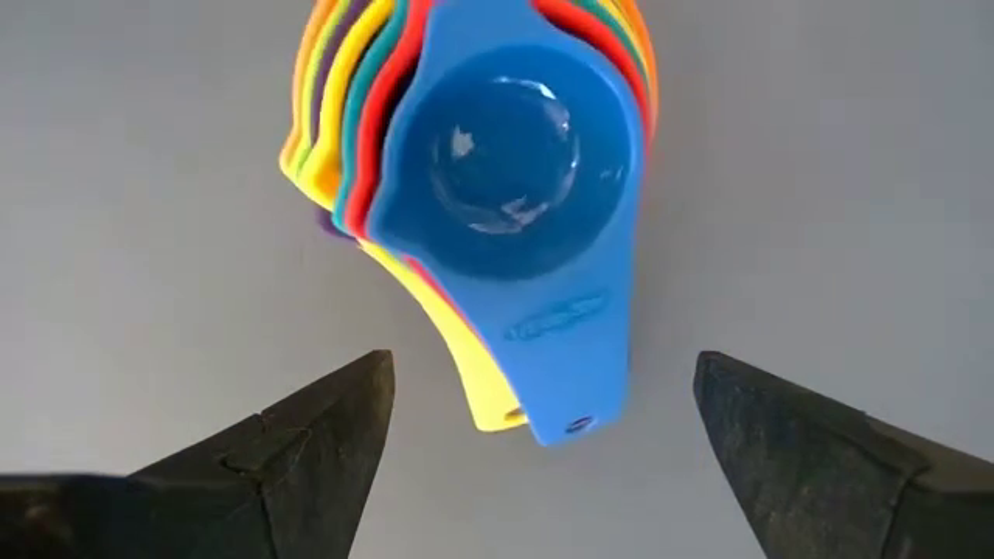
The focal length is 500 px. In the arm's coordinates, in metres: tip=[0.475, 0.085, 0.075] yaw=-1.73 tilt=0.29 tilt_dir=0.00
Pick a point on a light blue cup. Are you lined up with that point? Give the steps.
Light blue cup: pixel (505, 202)
Going straight down, the gripper lands at: (546, 361)
Error right in the image ≈ -0.009 m
Error up in the image ≈ 0.037 m
Image right, in the arm's axes = (cos(yaw), sin(yaw)) = (cos(-1.73), sin(-1.73)) = (-0.159, -0.987)
Image up, in the arm's axes = (-sin(yaw), cos(yaw)) = (0.987, -0.159)
Move = error right × image right + error up × image up = -0.009 × (-0.159, -0.987) + 0.037 × (0.987, -0.159) = (0.038, 0.003) m
Goal = tip + move = (0.475, 0.085) + (0.038, 0.003) = (0.513, 0.088) m
Distance to move = √(0.038² + 0.003²) = 0.038 m
Lined up (within 0.02 m)? 0.038 ≥ 0.02, so no
